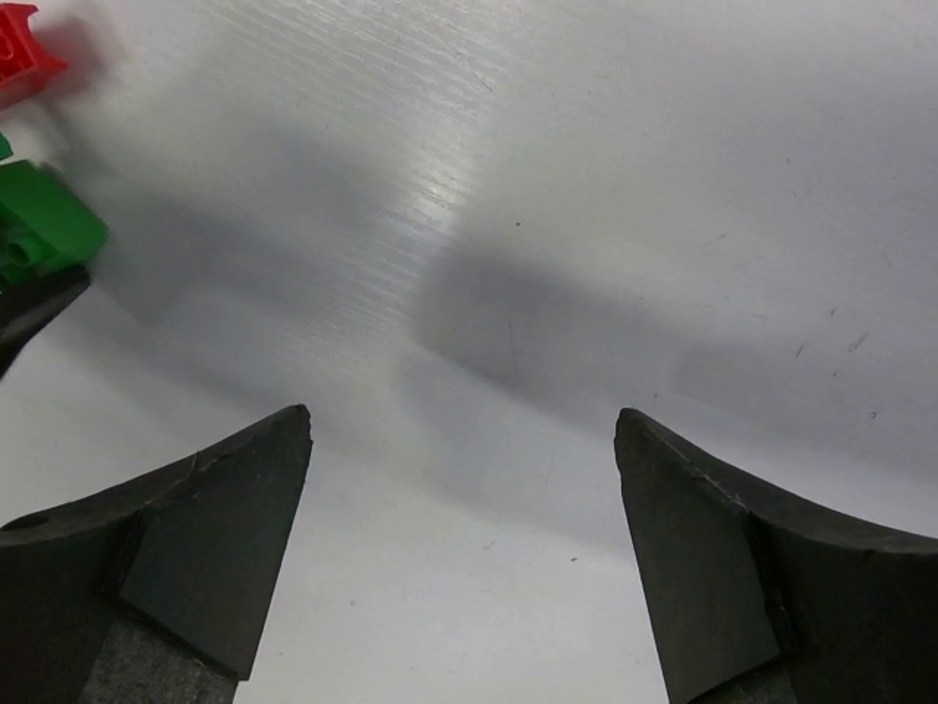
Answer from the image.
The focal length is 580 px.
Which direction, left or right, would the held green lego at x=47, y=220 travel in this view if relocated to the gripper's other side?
Right.

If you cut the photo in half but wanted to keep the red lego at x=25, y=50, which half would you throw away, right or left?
Right.

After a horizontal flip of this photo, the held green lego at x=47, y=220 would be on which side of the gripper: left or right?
Right.

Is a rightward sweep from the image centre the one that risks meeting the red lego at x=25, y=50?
No.

